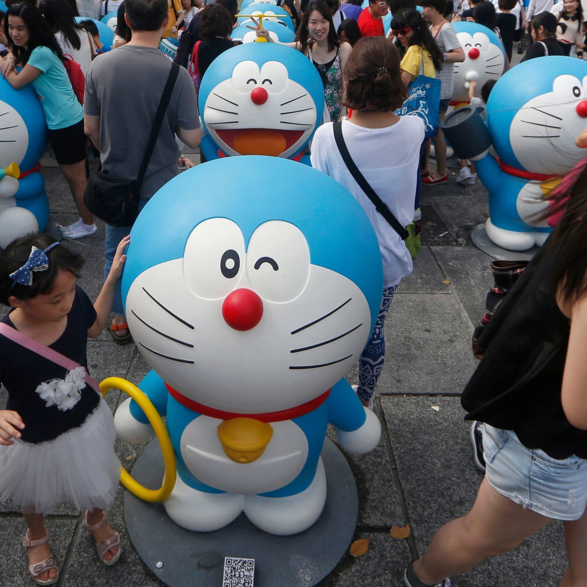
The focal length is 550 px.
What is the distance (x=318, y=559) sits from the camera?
7.83ft

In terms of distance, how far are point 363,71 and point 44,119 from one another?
9.78 ft

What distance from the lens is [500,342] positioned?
59.4 inches

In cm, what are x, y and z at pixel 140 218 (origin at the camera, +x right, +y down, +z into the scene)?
(-55, -27, 200)

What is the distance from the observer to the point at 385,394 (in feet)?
10.9

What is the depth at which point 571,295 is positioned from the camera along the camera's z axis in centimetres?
122

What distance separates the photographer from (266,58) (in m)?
3.95

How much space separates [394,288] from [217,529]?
4.49ft

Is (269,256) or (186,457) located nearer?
(269,256)

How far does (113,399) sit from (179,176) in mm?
1727

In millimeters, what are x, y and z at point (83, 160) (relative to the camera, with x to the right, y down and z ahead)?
(-1765, -1118, 4645)

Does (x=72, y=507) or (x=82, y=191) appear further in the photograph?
(x=82, y=191)

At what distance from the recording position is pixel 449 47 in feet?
17.1

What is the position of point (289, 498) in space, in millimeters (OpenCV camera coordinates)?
(-18, 902, 2430)

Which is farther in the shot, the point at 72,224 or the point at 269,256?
the point at 72,224

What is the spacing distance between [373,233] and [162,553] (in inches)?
64.7

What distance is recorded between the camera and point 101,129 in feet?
10.2

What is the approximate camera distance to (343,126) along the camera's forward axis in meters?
2.41

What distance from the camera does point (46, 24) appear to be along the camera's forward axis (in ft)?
13.1

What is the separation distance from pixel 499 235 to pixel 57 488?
422 cm

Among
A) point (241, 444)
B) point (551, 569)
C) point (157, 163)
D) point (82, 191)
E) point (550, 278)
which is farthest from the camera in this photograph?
point (82, 191)

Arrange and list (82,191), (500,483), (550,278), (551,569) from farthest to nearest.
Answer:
1. (82,191)
2. (551,569)
3. (500,483)
4. (550,278)

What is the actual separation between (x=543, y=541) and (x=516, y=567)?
213 millimetres
